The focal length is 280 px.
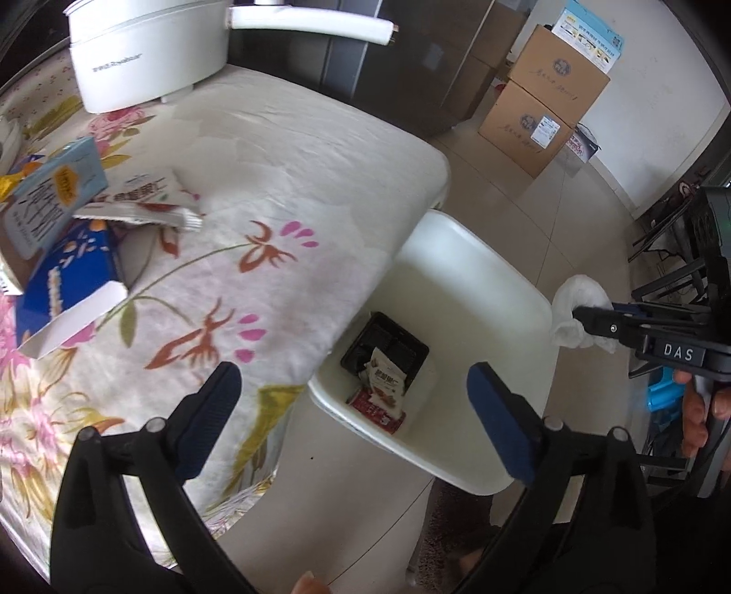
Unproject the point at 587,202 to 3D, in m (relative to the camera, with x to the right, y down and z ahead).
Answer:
(1.312, -0.476, 1.110)

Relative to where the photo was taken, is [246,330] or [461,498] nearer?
[246,330]

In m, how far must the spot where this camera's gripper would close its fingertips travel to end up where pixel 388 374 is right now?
0.316

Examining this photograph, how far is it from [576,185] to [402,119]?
4.439 ft

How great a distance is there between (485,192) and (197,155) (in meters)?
0.820

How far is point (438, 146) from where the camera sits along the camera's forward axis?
2.665ft

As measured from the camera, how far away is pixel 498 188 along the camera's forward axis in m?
0.808

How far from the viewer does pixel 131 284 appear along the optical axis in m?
0.128

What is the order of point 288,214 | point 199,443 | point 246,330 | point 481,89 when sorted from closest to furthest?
point 199,443, point 246,330, point 288,214, point 481,89

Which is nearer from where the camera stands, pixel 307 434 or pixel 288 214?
pixel 288 214

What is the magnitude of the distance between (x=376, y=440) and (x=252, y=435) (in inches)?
3.61

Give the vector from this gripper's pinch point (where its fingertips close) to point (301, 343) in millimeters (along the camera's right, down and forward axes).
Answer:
(-25, -7, 7)

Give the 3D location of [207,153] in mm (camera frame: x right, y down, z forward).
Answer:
(-119, -109, 188)

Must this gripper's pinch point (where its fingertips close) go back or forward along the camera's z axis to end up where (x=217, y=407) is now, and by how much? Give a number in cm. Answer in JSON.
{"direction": "back", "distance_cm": 4.7}

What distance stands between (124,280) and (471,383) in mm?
190

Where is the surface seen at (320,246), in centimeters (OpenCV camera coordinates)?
(-1.9, -2.5, 16.8)

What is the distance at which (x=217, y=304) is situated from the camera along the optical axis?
136 mm

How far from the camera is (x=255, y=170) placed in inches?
7.39

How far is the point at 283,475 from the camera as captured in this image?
0.347 metres

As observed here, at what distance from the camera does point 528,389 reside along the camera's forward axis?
9.45 inches

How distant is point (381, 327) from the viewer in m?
0.474

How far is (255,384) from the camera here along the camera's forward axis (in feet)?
0.400

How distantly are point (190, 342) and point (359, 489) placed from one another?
389 mm

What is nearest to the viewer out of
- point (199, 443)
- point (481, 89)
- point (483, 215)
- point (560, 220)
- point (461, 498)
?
point (199, 443)

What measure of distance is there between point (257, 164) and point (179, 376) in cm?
15.8

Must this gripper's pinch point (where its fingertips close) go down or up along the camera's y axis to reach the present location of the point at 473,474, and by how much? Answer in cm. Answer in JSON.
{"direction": "down", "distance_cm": 12.0}

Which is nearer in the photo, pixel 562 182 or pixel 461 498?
pixel 461 498
